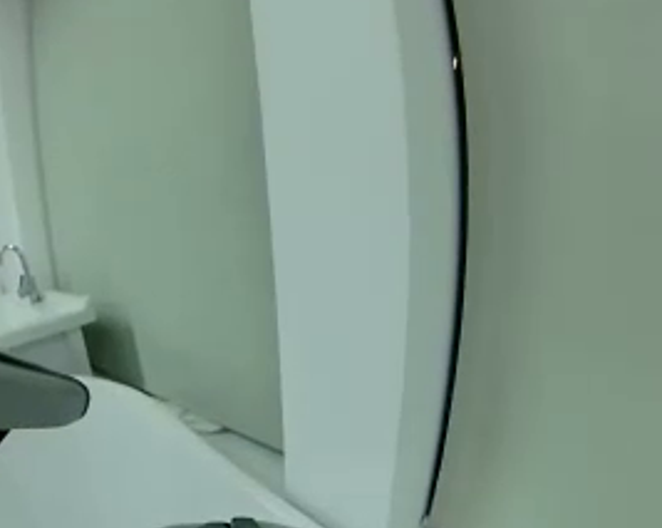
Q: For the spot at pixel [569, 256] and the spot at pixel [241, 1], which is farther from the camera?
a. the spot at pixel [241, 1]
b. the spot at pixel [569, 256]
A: a. the spot at pixel [241, 1]
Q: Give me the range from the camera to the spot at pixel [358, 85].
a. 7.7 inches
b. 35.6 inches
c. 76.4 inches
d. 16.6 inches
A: d. 16.6 inches
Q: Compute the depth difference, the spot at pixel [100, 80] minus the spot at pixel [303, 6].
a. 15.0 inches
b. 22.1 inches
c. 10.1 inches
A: b. 22.1 inches
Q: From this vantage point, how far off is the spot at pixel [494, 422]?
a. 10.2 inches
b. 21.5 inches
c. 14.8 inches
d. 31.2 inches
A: b. 21.5 inches
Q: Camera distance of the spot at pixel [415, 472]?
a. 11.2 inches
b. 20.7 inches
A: b. 20.7 inches
